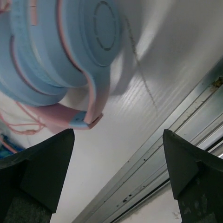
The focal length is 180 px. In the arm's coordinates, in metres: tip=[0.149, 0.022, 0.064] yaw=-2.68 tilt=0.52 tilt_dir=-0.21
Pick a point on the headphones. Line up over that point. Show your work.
Headphones: pixel (55, 51)
Where the gripper would land: (142, 101)
Error right in the image ≈ -0.039 m
Error up in the image ≈ 0.065 m
Image right, in the arm's axes = (cos(yaw), sin(yaw)) = (cos(-2.68), sin(-2.68)) = (-0.895, -0.445)
Image up, in the arm's axes = (-sin(yaw), cos(yaw)) = (0.445, -0.895)
Move = error right · image right + error up · image up = -0.039 · (-0.895, -0.445) + 0.065 · (0.445, -0.895) = (0.064, -0.041) m
New position = tip + move = (0.149, 0.022) + (0.064, -0.041) = (0.213, -0.019) m
Length of the move = √(0.064² + (-0.041)²) = 0.076 m
Lined up before moving (within 0.02 m)? 0.076 ≥ 0.02, so no
